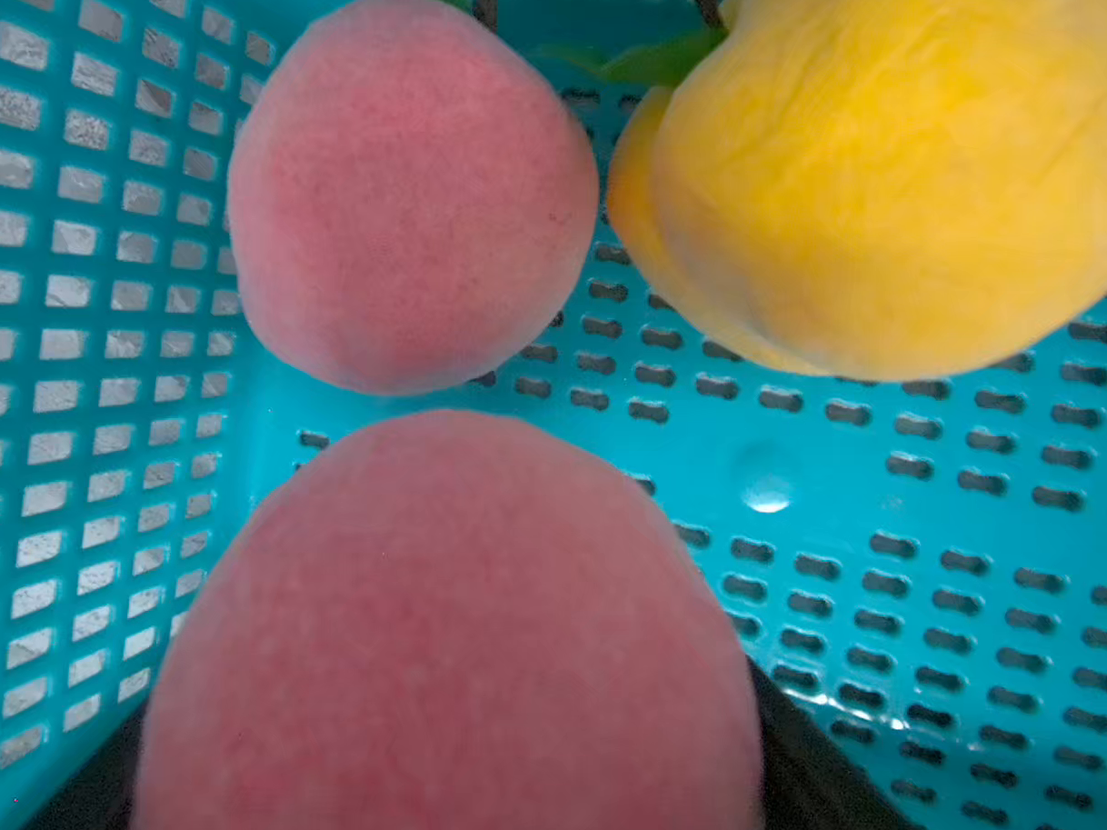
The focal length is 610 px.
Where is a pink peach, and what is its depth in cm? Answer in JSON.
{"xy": [442, 675], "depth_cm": 6.3}
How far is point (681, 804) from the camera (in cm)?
6.4
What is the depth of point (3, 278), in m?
0.12
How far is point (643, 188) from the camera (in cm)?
11.3
